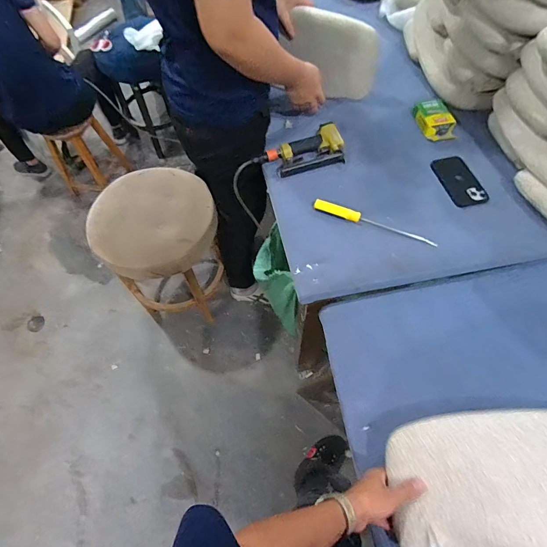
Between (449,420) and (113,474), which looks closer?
(449,420)

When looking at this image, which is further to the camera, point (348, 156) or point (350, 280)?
point (348, 156)

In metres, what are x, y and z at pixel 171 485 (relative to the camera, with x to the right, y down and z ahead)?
(-0.401, 0.827, 1.201)

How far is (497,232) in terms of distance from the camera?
833 millimetres

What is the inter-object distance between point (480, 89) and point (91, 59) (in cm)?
186.5

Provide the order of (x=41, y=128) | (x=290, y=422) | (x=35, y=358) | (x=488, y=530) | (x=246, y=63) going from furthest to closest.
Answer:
1. (x=41, y=128)
2. (x=35, y=358)
3. (x=290, y=422)
4. (x=246, y=63)
5. (x=488, y=530)

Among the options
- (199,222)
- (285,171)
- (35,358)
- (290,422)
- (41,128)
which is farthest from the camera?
(41,128)

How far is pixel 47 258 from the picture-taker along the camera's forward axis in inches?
67.61

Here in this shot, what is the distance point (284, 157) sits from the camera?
0.947 meters

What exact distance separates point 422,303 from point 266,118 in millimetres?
672

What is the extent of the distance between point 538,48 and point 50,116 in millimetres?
1910

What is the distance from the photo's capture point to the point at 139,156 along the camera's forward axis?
223.3cm

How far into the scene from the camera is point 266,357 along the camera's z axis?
1450 millimetres

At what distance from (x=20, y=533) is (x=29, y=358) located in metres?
0.704

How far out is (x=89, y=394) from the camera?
1.372 m

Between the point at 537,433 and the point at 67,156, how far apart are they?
2.354m

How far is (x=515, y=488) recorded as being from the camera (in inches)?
19.50

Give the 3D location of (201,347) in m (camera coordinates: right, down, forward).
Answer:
(-0.339, 0.350, 1.484)

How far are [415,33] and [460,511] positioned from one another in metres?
1.341

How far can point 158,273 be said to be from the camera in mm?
1086

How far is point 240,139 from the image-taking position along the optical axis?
0.996 m

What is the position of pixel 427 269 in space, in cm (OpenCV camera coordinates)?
(34.7, -0.7, 77.6)

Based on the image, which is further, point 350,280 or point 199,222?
point 199,222
